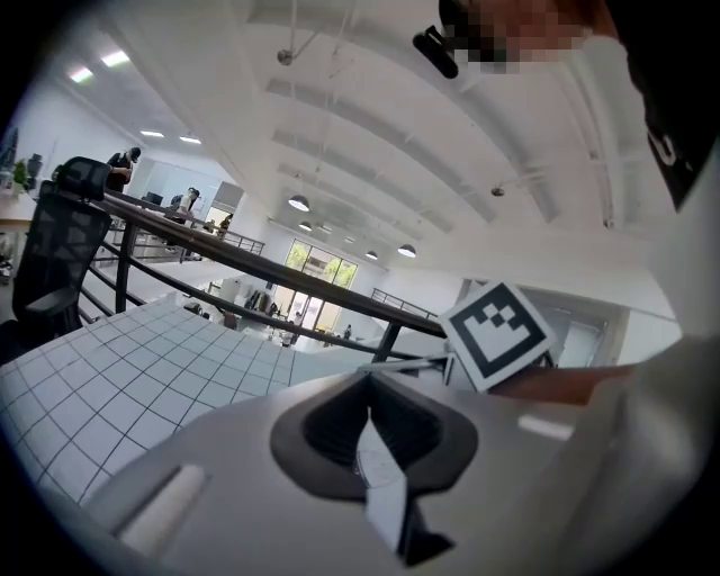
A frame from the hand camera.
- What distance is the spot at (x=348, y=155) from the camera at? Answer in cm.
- The spot at (x=348, y=155) is at a depth of 339.2 centimetres.
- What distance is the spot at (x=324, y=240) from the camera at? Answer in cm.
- The spot at (x=324, y=240) is at a depth of 630.2 centimetres.
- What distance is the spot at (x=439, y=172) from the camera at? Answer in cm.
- The spot at (x=439, y=172) is at a depth of 286.3 centimetres.
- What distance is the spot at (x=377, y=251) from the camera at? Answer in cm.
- The spot at (x=377, y=251) is at a depth of 666.6 centimetres.
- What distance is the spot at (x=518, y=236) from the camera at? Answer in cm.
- The spot at (x=518, y=236) is at a depth of 299.3 centimetres.
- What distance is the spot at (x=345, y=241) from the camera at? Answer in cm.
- The spot at (x=345, y=241) is at a depth of 644.2 centimetres.
